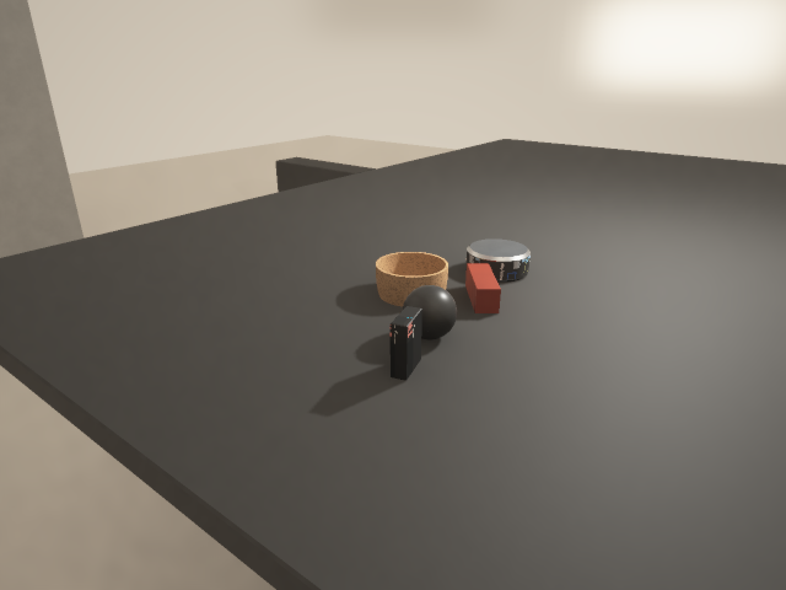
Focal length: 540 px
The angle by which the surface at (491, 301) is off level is 90 degrees.
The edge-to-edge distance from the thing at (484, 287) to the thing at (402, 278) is 3 cm.
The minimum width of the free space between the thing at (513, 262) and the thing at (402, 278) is 5 cm.
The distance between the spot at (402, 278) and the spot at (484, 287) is 9 cm.
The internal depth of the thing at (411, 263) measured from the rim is 4 cm.
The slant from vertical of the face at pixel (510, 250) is 90 degrees.
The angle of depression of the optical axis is 24 degrees.
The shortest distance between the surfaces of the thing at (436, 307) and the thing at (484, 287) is 5 cm.
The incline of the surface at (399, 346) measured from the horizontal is 90 degrees.
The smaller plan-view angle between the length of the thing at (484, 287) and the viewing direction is 1 degree.
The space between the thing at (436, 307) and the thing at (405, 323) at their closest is 2 cm.
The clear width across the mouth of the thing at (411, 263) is 8 cm.
